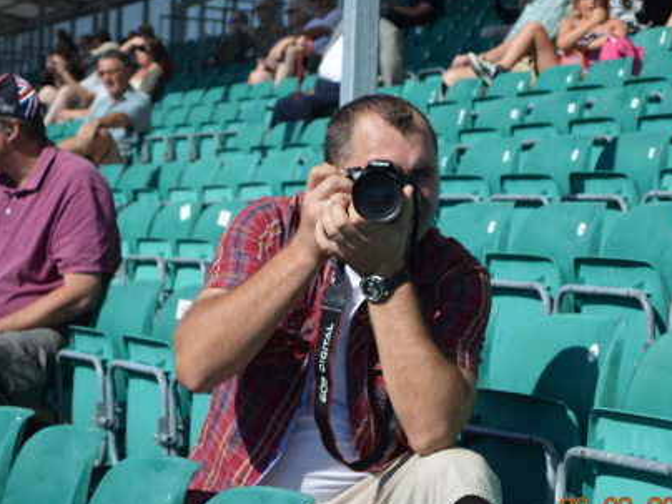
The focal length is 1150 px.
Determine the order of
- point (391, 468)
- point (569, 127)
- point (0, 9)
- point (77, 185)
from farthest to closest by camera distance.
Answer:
point (0, 9) → point (569, 127) → point (77, 185) → point (391, 468)

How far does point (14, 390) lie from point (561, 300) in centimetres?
175

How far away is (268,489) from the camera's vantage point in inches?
69.3

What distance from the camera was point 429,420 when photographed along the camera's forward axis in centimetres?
191

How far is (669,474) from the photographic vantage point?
2.02 metres

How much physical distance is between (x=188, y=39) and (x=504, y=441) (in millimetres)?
18164

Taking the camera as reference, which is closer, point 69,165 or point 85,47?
point 69,165

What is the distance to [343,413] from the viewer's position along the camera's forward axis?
2.05 metres

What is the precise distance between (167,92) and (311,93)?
5486 millimetres

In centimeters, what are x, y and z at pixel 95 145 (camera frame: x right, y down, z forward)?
(-142, -63, 686)

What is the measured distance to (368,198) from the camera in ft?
5.93

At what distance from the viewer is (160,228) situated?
5977 millimetres

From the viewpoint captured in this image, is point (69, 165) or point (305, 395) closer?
point (305, 395)

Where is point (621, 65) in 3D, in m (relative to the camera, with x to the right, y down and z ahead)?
(1.67, -1.09, 6.68)

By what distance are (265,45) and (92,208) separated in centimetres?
928

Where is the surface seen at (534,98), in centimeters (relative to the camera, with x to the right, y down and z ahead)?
(116, -89, 664)

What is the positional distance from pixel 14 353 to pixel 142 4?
753 inches

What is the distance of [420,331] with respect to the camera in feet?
6.28

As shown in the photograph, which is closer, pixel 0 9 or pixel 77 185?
pixel 77 185

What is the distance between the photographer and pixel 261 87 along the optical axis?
10.2 m

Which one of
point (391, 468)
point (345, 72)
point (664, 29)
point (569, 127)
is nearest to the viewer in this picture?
point (391, 468)

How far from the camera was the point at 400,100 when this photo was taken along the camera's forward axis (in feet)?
6.71

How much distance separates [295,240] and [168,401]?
1.63 m
